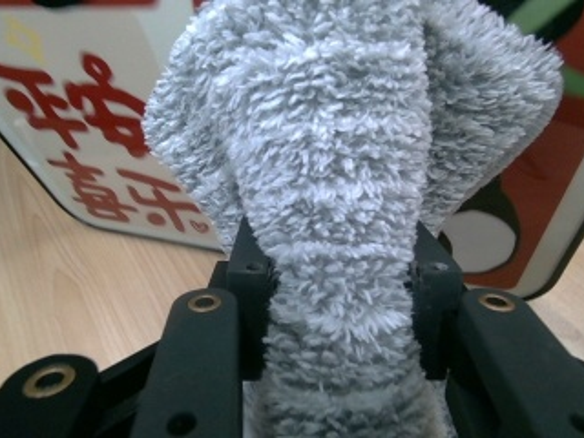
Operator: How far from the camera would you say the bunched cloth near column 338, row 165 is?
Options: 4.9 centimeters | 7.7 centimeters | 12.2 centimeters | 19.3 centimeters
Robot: 7.7 centimeters
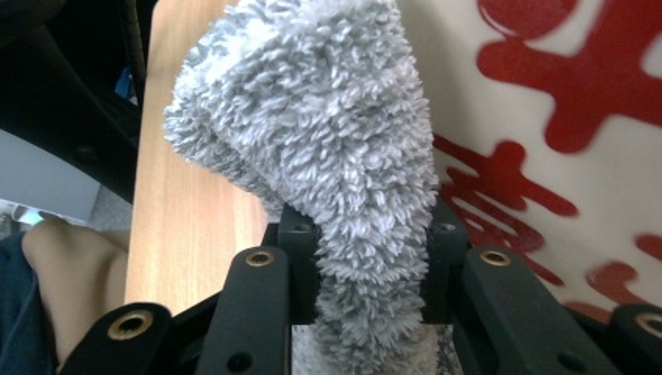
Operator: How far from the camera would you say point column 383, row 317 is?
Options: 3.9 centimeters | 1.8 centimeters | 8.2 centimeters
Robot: 8.2 centimeters
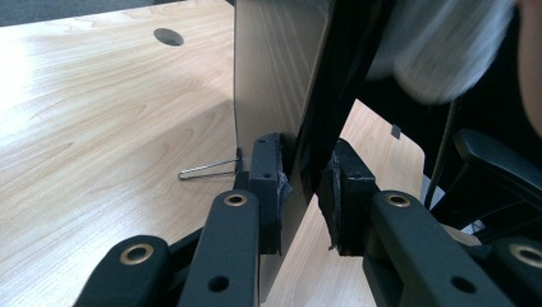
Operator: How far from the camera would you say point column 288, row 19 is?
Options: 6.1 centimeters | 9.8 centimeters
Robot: 9.8 centimeters
